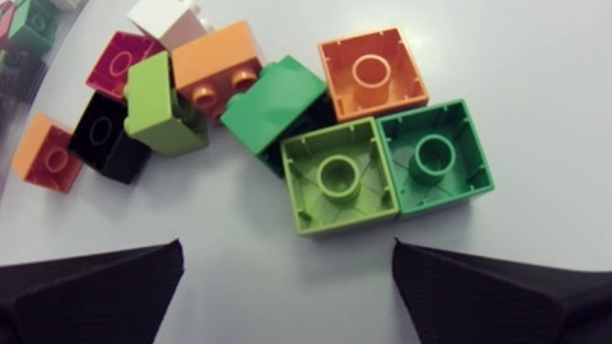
Compared with the spot at (8, 261), is the green brick located at (430, 155) closer to the camera?

yes

Quick check: how far is the orange brick located at (370, 71) from the green brick located at (430, 155) in millimeters? Digits only.

36

Tell me how far into the scene the lime brick located at (340, 178) sits, measured from the camera. Give it in millimeters. Digits only.

113

